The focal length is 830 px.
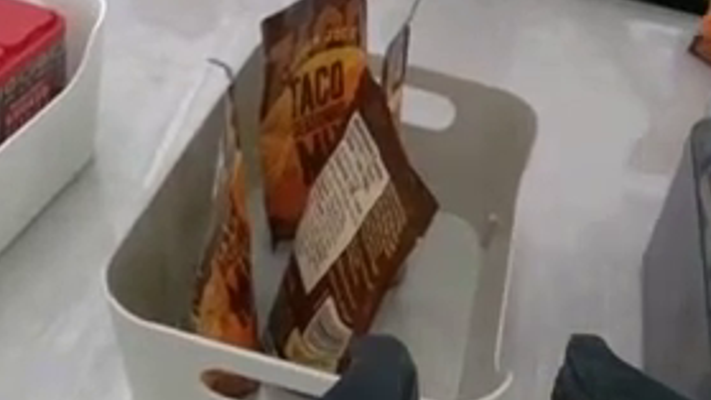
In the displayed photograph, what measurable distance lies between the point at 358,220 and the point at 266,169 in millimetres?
85

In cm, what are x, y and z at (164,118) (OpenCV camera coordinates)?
(-10.7, -4.6, 47.6)

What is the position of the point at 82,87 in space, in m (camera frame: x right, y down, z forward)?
(-0.127, -0.052, 0.396)

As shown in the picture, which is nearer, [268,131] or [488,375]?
[488,375]

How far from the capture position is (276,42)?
0.33 m

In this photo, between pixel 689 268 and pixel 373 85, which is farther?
pixel 689 268

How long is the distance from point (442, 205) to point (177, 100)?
0.17 meters

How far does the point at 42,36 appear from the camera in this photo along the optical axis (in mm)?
367

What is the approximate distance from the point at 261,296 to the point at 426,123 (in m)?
0.12

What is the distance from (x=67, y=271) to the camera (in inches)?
14.91

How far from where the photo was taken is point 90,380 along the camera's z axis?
336 mm

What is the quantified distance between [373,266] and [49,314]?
0.16 metres

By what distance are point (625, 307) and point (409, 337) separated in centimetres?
12.0

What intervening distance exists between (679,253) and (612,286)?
0.06 meters

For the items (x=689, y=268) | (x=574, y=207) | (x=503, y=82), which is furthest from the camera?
(x=503, y=82)

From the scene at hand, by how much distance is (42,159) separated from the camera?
383 millimetres

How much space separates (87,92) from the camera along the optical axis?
40.4 centimetres

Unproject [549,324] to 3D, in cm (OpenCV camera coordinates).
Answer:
(9.5, 6.1, 39.6)

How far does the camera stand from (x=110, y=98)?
484 mm

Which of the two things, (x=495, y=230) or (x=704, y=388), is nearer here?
(x=704, y=388)

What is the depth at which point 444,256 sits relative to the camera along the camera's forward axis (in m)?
0.42

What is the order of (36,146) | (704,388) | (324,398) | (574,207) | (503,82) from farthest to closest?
(503,82) > (574,207) > (36,146) > (704,388) > (324,398)

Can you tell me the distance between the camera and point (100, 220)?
40.6 centimetres
